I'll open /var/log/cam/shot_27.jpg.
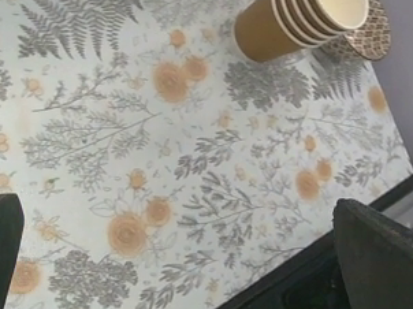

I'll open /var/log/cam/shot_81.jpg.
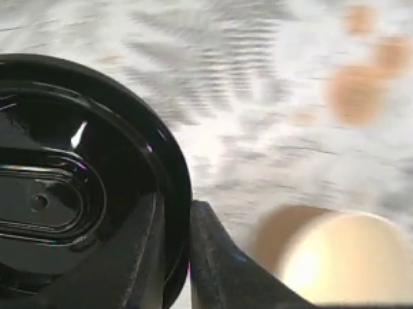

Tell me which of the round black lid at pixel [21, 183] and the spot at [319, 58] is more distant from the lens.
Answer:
spot at [319, 58]
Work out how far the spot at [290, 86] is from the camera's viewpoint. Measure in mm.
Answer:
388
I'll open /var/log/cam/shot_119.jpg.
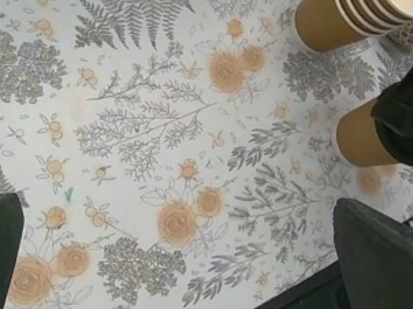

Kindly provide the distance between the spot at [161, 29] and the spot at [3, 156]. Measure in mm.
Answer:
207
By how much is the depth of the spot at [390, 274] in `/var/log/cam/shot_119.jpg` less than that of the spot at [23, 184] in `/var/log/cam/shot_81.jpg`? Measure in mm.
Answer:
42
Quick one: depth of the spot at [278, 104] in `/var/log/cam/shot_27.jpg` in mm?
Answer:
673
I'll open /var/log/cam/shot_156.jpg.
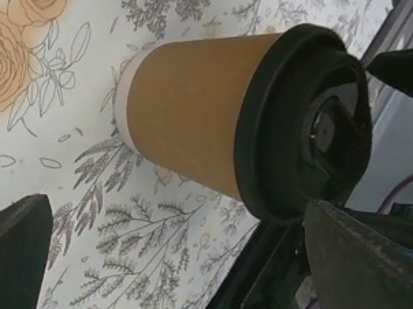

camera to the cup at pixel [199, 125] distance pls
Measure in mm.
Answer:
233
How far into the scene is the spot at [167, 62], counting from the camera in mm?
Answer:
259
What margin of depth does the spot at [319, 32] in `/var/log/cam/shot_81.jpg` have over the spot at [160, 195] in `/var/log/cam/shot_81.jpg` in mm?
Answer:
249
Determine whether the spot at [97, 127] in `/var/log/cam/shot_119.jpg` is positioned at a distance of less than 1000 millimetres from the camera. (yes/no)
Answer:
Yes.
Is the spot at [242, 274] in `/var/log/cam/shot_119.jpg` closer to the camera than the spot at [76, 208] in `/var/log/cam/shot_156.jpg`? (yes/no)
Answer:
No.
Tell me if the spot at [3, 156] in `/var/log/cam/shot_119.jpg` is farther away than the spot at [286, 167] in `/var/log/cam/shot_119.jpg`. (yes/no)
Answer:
No.
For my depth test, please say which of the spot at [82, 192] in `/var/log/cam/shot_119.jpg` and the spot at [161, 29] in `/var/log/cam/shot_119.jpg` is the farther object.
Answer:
spot at [161, 29] in `/var/log/cam/shot_119.jpg`
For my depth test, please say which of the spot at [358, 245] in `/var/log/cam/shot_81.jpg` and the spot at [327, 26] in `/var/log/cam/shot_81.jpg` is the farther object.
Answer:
spot at [327, 26] in `/var/log/cam/shot_81.jpg`
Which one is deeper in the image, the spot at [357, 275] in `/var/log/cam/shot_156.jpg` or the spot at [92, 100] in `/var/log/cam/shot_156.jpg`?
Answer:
spot at [92, 100] in `/var/log/cam/shot_156.jpg`
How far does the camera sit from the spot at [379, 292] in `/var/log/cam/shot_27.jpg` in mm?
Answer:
118
